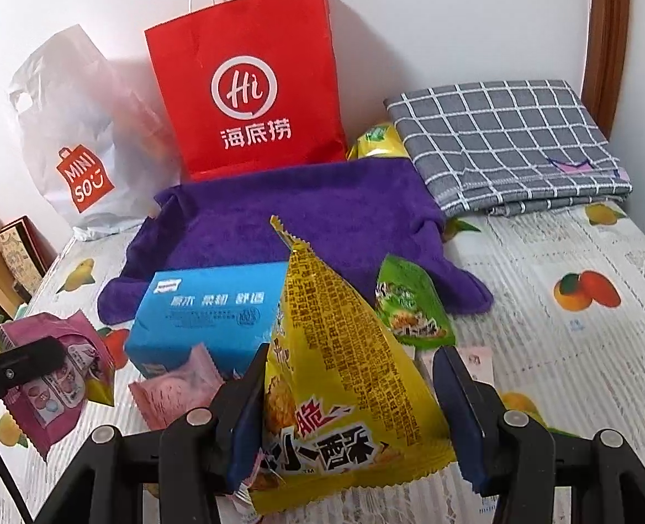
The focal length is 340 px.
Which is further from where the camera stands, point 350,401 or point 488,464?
point 350,401

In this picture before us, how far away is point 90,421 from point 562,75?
0.811 meters

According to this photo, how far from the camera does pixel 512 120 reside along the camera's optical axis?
415 millimetres

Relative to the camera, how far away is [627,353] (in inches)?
7.66

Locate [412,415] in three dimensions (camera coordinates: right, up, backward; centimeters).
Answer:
(2.3, -4.0, -8.1)

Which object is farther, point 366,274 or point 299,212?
point 299,212

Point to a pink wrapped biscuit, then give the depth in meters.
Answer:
(180, 387), 0.201 meters

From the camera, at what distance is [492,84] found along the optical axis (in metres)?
0.427

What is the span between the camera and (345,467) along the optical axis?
0.259 feet

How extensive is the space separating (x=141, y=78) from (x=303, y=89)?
0.966 ft

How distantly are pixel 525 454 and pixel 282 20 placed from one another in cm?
42.1

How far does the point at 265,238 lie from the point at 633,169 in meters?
0.615

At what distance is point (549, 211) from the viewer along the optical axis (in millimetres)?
352

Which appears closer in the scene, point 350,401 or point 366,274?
point 350,401

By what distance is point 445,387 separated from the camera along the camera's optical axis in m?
0.091

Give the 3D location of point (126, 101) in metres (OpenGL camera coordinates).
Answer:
(-0.282, 0.223, -0.384)

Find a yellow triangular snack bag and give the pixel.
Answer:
[345, 376]

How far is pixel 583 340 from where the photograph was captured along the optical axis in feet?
0.717

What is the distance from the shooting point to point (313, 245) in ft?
1.181
